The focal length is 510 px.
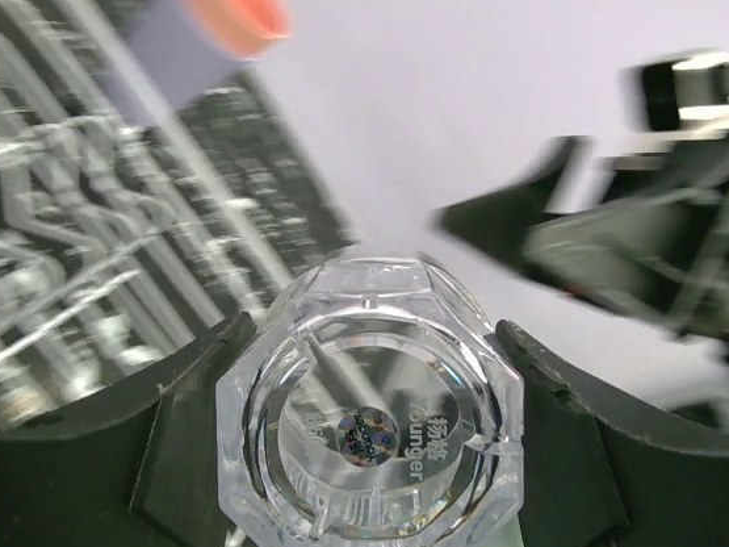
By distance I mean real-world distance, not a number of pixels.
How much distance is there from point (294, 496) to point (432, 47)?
673mm

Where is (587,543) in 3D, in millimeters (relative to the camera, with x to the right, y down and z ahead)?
(33, 40, 74)

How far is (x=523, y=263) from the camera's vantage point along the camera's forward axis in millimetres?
323

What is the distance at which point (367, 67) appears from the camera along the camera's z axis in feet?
2.326

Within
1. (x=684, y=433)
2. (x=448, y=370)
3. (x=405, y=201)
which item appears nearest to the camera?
(x=684, y=433)

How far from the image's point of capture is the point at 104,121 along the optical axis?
442mm

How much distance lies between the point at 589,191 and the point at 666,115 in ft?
1.365

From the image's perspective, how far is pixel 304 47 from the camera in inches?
28.51

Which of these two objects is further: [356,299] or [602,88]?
[602,88]

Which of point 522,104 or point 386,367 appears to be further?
point 522,104

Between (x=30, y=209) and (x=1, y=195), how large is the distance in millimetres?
18

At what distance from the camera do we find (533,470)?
10.0 centimetres

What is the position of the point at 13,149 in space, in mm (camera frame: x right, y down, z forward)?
(-247, -88, 366)

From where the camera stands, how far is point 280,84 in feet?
2.392

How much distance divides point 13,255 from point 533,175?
33.8 centimetres

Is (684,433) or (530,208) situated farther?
(530,208)

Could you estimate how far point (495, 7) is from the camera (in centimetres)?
63.1

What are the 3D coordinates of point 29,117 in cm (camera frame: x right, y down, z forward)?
(-25.0, -11.6, 38.6)

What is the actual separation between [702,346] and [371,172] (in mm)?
553

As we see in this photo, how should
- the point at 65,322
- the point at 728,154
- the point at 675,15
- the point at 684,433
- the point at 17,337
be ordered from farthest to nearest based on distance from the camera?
the point at 675,15
the point at 65,322
the point at 17,337
the point at 728,154
the point at 684,433

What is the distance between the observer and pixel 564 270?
22.0cm

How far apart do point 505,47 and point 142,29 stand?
440 millimetres

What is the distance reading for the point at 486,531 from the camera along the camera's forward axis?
0.337 feet
